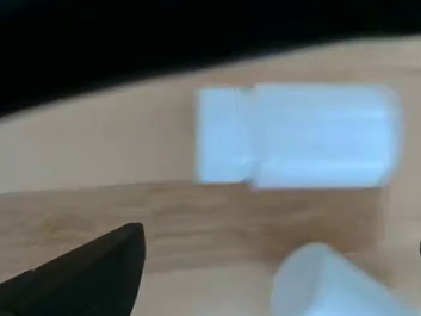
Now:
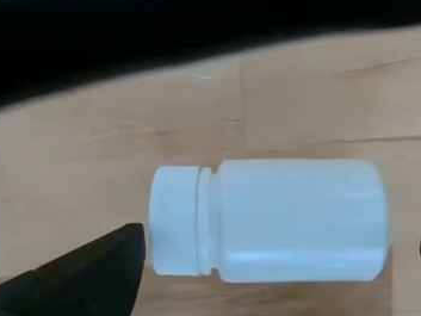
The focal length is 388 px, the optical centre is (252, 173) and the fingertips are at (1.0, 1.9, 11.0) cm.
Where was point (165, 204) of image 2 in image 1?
[209, 121]
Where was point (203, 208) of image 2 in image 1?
[242, 122]
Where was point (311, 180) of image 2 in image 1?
[334, 102]
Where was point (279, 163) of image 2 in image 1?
[305, 87]
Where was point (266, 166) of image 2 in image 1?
[295, 89]
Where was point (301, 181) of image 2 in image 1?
[324, 102]
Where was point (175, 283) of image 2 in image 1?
[200, 196]
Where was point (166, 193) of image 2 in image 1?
[210, 111]
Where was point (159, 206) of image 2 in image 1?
[204, 123]
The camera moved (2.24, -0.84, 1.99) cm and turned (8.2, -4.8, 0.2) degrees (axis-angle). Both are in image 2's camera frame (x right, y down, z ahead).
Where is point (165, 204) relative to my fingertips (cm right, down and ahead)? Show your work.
Same point in image 1: (209, 121)
Lens distortion: small
Without the rotation = (209, 121) rotated by (-8.2, 4.8, -0.2) degrees = (242, 177)
Shift in x = 242 − 165 = 77 px
Pixels from centre = 242 − 252 = -10 px
Depth = (focal length × move right − pixels from centre × move ahead) / shift = (388 × 2.24 − (-10) × 1.99) / 77 = (869.12 − (-19.9)) / 77 = 889.02 / 77 = 11.5 cm
Right of the camera = (x − centre x) × depth / focal length = (165 − 252) × 11.5 / 388 = -2.6 cm
Down from the camera = (y − centre y) × depth / focal length = (204 − 173) × 11.5 / 388 = 0.9 cm
From the fingertips = (right, down, depth) − fingertips = (-2.6, 0.9, 11.5) − (1.0, 1.9, 11.0) = (-3.6, -1.0, 0.5) cm
Between the fingers? maybe
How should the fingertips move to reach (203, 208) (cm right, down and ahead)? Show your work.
Same point in image 1: (242, 122)
Lens distortion: small
Without the rotation = (242, 122) rotated by (-8.2, 4.8, -0.2) degrees = (274, 178)
Shift in x = 274 − 203 = 71 px
Pixels from centre = 274 − 252 = 22 px
Depth = (focal length × move right − pixels from centre × move ahead) / shift = (388 × 2.24 − 22 × 1.99) / 71 = (869.12 − 43.78) / 71 = 825.34 / 71 = 11.6 cm
Right of the camera = (x − centre x) × depth / focal length = (203 − 252) × 11.6 / 388 = -1.5 cm
Down from the camera = (y − centre y) × depth / focal length = (208 − 173) × 11.6 / 388 = 1.0 cm
From the fingertips = (right, down, depth) − fingertips = (-1.5, 1.0, 11.6) − (1.0, 1.9, 11.0) = (-2.5, -0.9, 0.6) cm
Between the fingers? maybe
